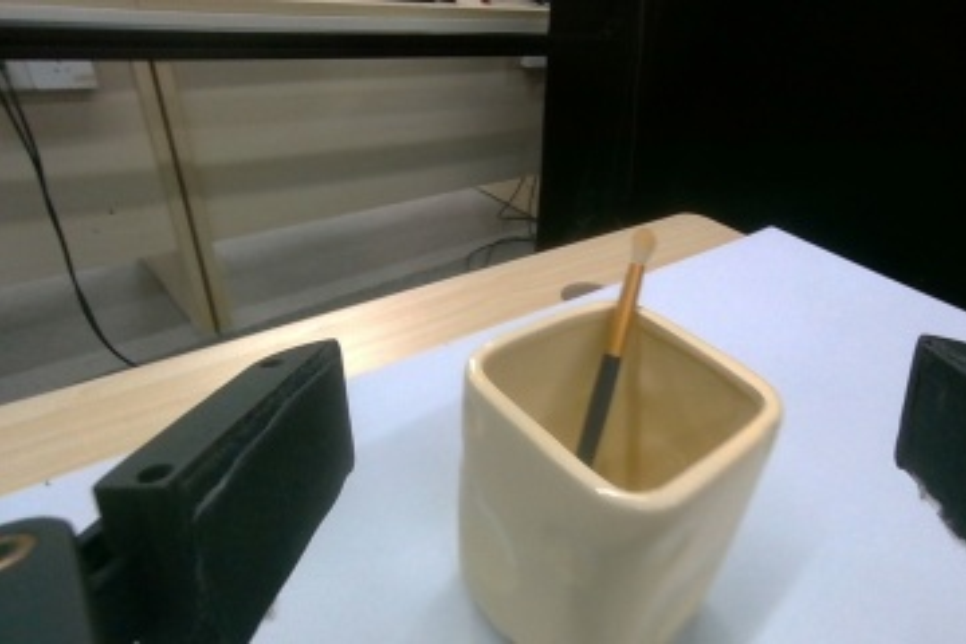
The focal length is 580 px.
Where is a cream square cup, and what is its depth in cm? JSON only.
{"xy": [591, 543], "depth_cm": 15.1}
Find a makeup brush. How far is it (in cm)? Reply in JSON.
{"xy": [607, 382], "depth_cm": 21.5}
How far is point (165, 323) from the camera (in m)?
1.342
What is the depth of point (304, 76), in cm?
124.1
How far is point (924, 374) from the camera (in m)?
0.086
